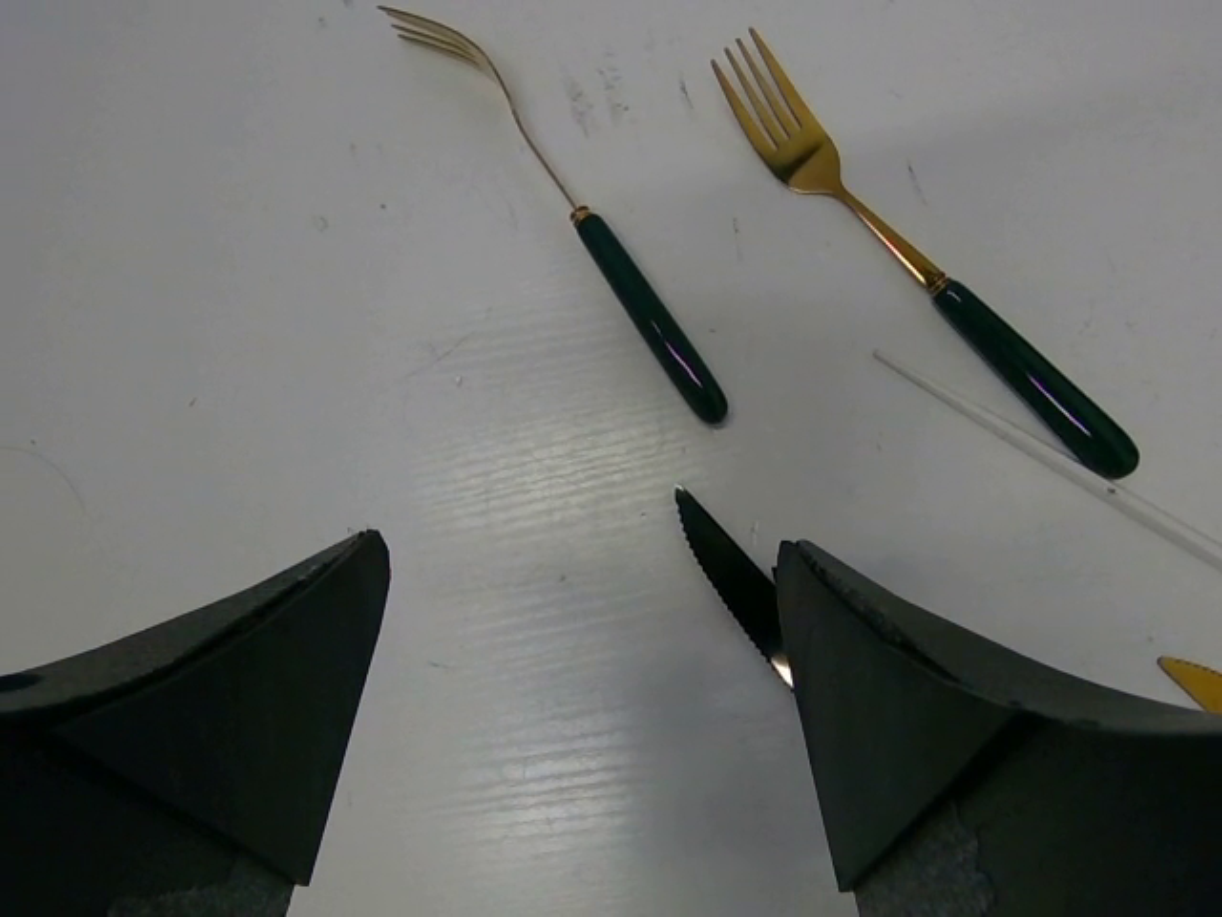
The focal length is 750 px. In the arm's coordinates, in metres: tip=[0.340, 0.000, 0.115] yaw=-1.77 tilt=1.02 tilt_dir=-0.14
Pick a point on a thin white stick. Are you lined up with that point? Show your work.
Thin white stick: at (1207, 549)
Spot straight below the gripper: (626, 559)
Error right in the image ≈ 0.188 m
Error up in the image ≈ 0.004 m
Image right, in the arm's axes = (cos(yaw), sin(yaw)) = (cos(-1.77), sin(-1.77)) = (-0.198, -0.980)
Image up, in the arm's axes = (-sin(yaw), cos(yaw)) = (0.980, -0.198)
Move = error right * image right + error up * image up = 0.188 * (-0.198, -0.980) + 0.004 * (0.980, -0.198) = (-0.033, -0.185) m
Target = tip + move = (0.340, 0.000) + (-0.033, -0.185) = (0.307, -0.185) m
Length of the move = sqrt((-0.033)^2 + (-0.185)^2) = 0.188 m
Lined up (within 0.02 m)? 0.188 >= 0.02, so no
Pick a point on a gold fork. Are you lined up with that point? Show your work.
Gold fork: at (783, 128)
Spot straight below the gripper: (626, 559)
Error right in the image ≈ 0.056 m
Error up in the image ≈ 0.150 m
Image right, in the arm's axes = (cos(yaw), sin(yaw)) = (cos(-1.77), sin(-1.77)) = (-0.198, -0.980)
Image up, in the arm's axes = (-sin(yaw), cos(yaw)) = (0.980, -0.198)
Move = error right * image right + error up * image up = 0.056 * (-0.198, -0.980) + 0.150 * (0.980, -0.198) = (0.136, -0.085) m
Target = tip + move = (0.340, 0.000) + (0.136, -0.085) = (0.476, -0.085) m
Length of the move = sqrt(0.136^2 + (-0.085)^2) = 0.160 m
Lined up (within 0.02 m)? 0.160 >= 0.02, so no
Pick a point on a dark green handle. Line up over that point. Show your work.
Dark green handle: at (1062, 405)
Spot straight below the gripper: (626, 559)
Error right in the image ≈ 0.142 m
Error up in the image ≈ 0.049 m
Image right, in the arm's axes = (cos(yaw), sin(yaw)) = (cos(-1.77), sin(-1.77)) = (-0.198, -0.980)
Image up, in the arm's axes = (-sin(yaw), cos(yaw)) = (0.980, -0.198)
Move = error right * image right + error up * image up = 0.142 * (-0.198, -0.980) + 0.049 * (0.980, -0.198) = (0.020, -0.149) m
Target = tip + move = (0.340, 0.000) + (0.020, -0.149) = (0.360, -0.149) m
Length of the move = sqrt(0.020^2 + (-0.149)^2) = 0.150 m
Lined up before moving (within 0.02 m)? 0.150 >= 0.02, so no
